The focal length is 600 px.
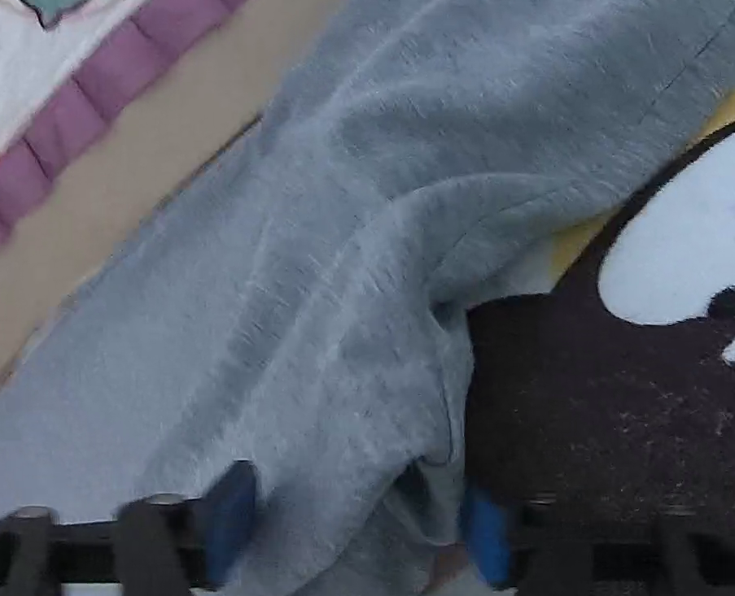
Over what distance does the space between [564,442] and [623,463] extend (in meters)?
0.019

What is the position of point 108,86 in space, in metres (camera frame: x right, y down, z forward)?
(-0.180, -0.152, 0.383)

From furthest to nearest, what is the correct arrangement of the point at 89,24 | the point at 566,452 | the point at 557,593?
1. the point at 89,24
2. the point at 566,452
3. the point at 557,593

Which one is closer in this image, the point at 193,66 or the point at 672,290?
the point at 672,290

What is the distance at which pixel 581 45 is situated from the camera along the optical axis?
185 mm

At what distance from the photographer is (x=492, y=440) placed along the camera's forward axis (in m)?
0.173

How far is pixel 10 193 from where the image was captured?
15.73 inches

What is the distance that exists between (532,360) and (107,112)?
1.154 ft

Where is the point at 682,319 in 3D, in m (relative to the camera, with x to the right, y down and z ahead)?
(0.091, 0.005, 0.159)

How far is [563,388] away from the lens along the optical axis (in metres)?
0.169

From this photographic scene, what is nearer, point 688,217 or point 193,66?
point 688,217

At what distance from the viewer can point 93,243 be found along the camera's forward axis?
44.2 cm

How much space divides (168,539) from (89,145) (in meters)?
0.395

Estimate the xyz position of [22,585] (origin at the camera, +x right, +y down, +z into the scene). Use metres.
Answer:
(-0.044, 0.037, 0.063)

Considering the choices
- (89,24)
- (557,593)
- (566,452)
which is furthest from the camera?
(89,24)

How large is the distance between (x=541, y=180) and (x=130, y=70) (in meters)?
0.315

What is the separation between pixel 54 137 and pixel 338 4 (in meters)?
0.225

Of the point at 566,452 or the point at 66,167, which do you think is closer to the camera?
the point at 566,452

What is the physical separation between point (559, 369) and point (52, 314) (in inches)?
16.99

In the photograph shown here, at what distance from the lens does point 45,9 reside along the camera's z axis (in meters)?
0.340

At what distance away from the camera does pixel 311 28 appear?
39.8 cm

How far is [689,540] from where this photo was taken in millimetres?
76

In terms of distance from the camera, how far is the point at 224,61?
39.7 cm
